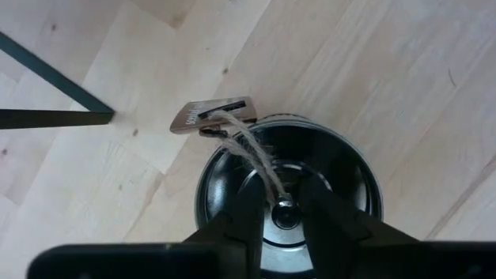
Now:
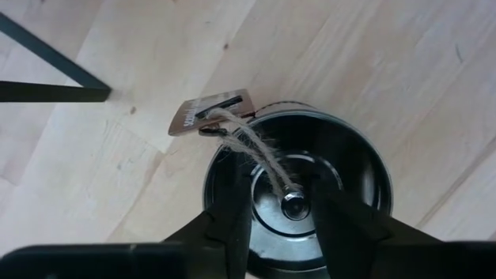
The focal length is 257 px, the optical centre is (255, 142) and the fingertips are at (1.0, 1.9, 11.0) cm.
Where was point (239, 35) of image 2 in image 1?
[238, 60]
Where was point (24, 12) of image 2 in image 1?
[36, 40]
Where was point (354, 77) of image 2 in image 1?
[351, 99]
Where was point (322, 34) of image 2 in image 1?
[318, 59]
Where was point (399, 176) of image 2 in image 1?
[399, 196]
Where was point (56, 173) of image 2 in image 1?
[58, 193]
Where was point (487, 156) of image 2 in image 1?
[485, 177]
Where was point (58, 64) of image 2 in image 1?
[66, 88]
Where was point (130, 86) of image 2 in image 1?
[133, 109]
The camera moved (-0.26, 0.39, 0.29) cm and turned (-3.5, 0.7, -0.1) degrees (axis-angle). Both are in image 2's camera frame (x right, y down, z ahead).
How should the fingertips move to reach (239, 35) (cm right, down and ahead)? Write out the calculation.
Same point in image 1: (238, 60)
Lens distortion: small
With the camera's turn undone = (238, 60) rotated by (3.5, -0.7, 0.1) degrees = (235, 42)
Shift in y = 42 − 35 = 7 px, too small to triangulate
Depth ≈ 16.3 cm
Right of the camera = (x − centre x) × depth / focal length = (239 − 255) × 16.3 / 257 = -1.0 cm
Down from the camera = (y − centre y) × depth / focal length = (35 − 142) × 16.3 / 257 = -6.8 cm
Offset = (right, down, depth) − fingertips = (-1.0, -6.8, 16.3) − (1.0, 1.9, 11.0) = (-2.0, -8.7, 5.3) cm
Is that point where the fingertips would close? no
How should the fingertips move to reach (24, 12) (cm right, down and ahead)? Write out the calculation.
Same point in image 1: (36, 40)
Lens distortion: small
With the camera's turn undone = (36, 40) rotated by (3.5, -0.7, 0.1) degrees = (25, 20)
Shift in y = 20 − 12 = 8 px, too small to triangulate
Depth ≈ 17.3 cm
Right of the camera ≈ -15.7 cm
Down from the camera ≈ -8.9 cm
Offset = (right, down, depth) − fingertips = (-15.7, -8.9, 17.3) − (1.0, 1.9, 11.0) = (-16.7, -10.8, 6.3) cm
Is that point where the fingertips would close? no
